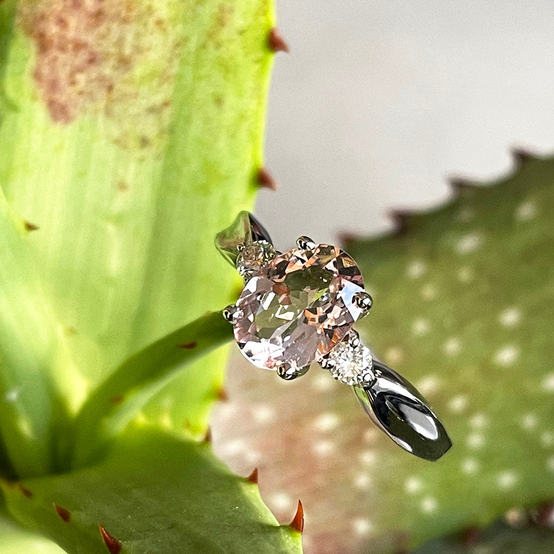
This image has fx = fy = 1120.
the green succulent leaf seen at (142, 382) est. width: 0.003 meters
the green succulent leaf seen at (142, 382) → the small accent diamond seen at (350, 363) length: 0.015 meters
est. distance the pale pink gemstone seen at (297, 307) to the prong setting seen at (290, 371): 0.004 meters
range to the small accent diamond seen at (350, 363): 0.062 meters
